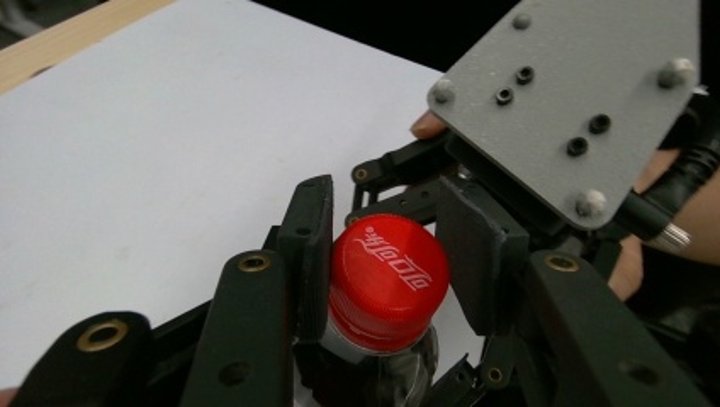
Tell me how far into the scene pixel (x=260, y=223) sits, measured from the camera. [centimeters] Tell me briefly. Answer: The depth of pixel (x=260, y=223) is 31.7 cm.
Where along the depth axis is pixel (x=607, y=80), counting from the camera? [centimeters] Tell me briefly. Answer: From where the picture was taken, pixel (x=607, y=80) is about 10.7 cm away.
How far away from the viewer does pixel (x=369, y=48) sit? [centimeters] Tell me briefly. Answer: Relative to the camera, pixel (x=369, y=48) sits at a depth of 49.8 cm.
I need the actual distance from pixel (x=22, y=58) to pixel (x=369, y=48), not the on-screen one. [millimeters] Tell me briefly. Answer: The 3D distance between pixel (x=22, y=58) and pixel (x=369, y=48) comes to 398 mm.
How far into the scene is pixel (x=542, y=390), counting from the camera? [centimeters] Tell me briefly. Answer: Pixel (x=542, y=390) sits 6.8 cm from the camera.
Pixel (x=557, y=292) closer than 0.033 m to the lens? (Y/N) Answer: N
